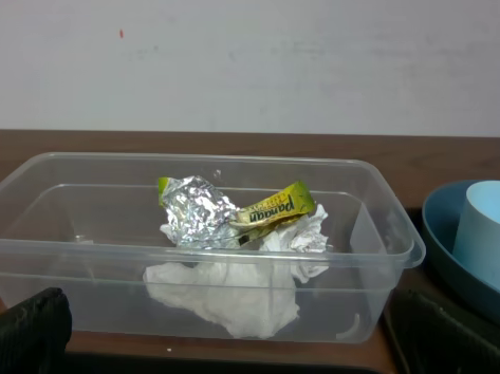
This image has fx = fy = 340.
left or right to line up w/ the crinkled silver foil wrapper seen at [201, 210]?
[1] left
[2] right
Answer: 1
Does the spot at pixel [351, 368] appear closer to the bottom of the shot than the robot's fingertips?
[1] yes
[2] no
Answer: 1
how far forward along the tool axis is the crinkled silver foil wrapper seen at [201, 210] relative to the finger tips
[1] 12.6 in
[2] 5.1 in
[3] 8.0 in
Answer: 3
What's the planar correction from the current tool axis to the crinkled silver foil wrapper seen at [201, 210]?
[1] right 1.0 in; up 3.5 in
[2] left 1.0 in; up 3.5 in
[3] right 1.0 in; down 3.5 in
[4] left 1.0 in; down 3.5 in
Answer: 4
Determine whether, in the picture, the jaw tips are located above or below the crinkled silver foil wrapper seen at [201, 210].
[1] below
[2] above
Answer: 1
